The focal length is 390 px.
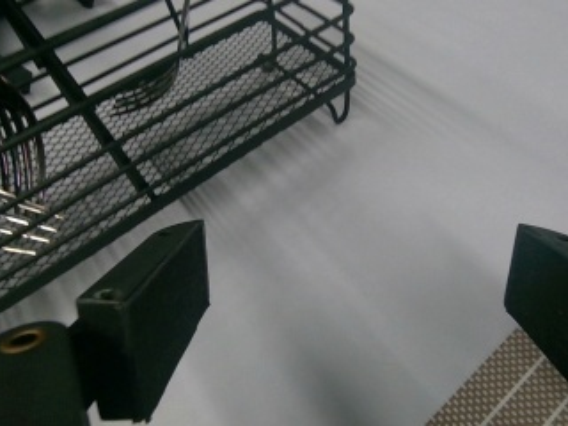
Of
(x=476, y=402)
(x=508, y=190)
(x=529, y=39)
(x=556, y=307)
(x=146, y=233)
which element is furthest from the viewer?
(x=529, y=39)

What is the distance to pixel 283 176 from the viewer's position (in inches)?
7.40

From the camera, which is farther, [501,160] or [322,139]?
[322,139]

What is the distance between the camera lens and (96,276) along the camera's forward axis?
0.579 ft

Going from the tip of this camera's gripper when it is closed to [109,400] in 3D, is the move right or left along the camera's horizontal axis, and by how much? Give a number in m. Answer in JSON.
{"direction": "left", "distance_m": 0.048}

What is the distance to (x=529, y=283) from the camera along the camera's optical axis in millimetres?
79

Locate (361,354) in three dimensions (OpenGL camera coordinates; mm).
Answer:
(28, -52, -139)

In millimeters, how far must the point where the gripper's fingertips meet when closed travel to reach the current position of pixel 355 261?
50

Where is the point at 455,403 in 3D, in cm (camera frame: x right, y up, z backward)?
(5.8, -6.4, -12.4)

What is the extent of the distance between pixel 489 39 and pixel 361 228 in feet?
0.485

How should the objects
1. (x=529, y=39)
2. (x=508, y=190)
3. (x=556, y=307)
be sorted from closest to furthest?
(x=556, y=307) < (x=508, y=190) < (x=529, y=39)

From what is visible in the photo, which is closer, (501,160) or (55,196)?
(501,160)

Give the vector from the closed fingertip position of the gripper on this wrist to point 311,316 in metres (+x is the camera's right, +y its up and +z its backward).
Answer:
(-0.008, -0.034, -0.038)

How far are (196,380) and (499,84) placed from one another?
0.669 feet

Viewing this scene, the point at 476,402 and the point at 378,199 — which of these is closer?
the point at 476,402

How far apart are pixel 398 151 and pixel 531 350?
4.00 inches

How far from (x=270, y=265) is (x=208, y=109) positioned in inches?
3.96

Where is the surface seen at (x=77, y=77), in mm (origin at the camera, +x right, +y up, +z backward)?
(-134, 88, -263)

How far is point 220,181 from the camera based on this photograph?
19.3cm

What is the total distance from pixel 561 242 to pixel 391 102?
5.68 inches

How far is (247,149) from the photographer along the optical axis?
6.34 inches

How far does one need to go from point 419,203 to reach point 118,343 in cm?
13.7

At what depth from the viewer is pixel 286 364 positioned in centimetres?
14.2

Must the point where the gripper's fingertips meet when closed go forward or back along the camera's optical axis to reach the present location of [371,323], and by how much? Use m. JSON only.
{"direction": "forward", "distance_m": 0.033}

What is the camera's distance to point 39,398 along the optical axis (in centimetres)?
4.9

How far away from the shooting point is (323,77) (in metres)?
0.204

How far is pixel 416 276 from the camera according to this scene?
0.493ft
